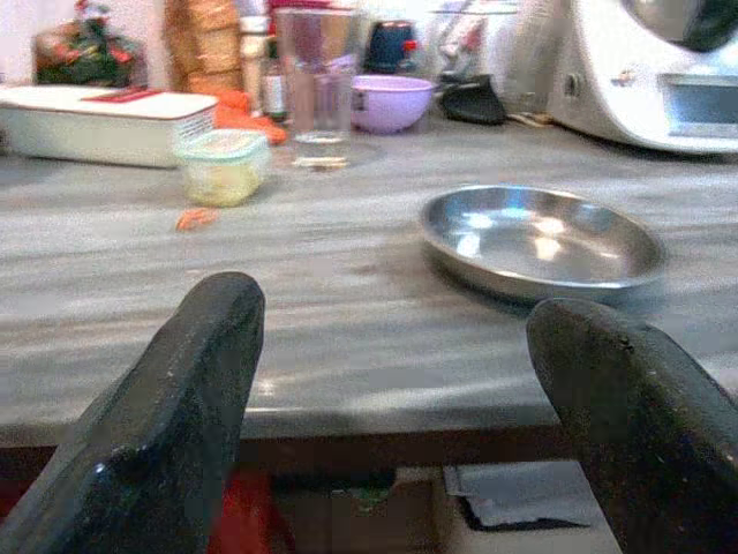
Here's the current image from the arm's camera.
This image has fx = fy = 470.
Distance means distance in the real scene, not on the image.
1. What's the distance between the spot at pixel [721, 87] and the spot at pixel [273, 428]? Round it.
69cm
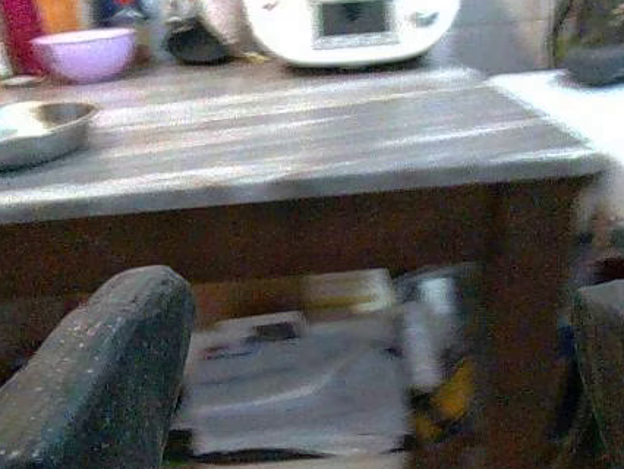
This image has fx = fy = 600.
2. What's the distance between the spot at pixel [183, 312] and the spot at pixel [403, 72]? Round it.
71cm
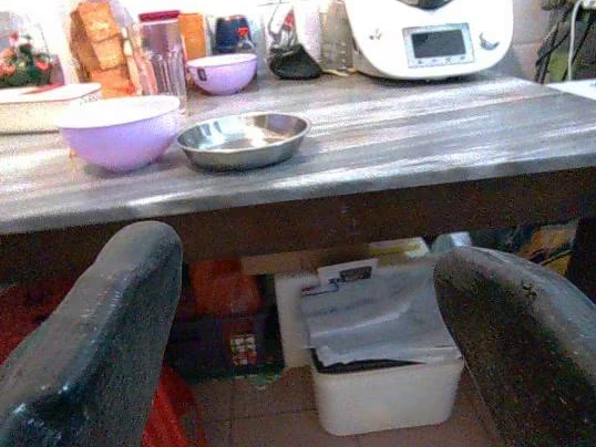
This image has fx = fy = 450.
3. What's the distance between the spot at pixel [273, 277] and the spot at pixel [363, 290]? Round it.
24cm
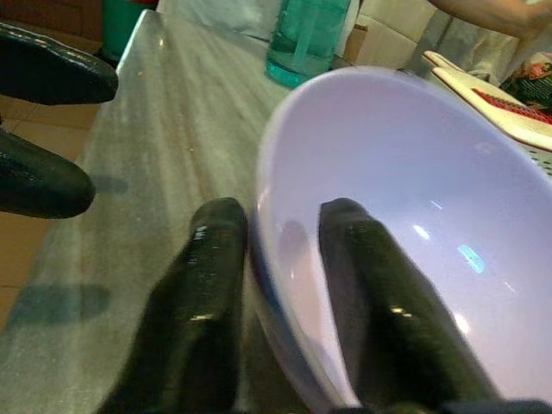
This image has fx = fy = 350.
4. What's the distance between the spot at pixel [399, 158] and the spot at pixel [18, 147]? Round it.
14cm
